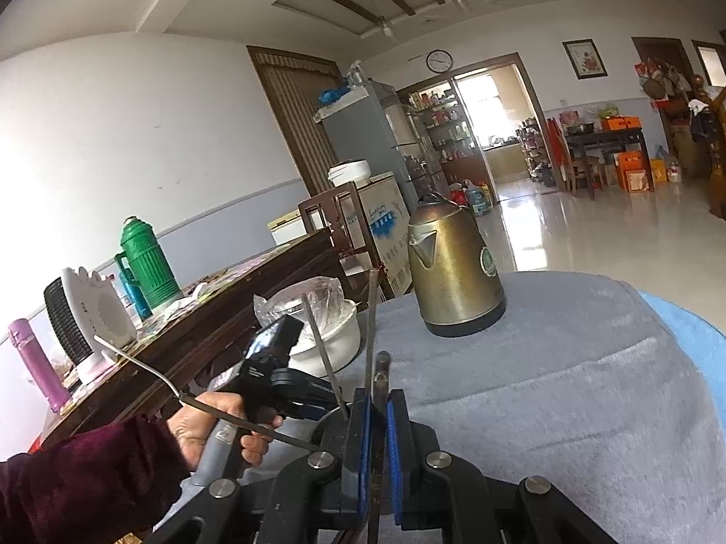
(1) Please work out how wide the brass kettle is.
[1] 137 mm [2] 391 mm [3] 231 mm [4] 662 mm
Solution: [1] 137 mm
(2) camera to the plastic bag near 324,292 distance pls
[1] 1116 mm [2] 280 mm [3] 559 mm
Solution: [3] 559 mm
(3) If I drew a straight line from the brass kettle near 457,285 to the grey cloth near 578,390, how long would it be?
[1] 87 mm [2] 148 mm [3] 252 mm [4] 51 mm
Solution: [3] 252 mm
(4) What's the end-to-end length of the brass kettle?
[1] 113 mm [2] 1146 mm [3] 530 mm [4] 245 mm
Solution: [4] 245 mm
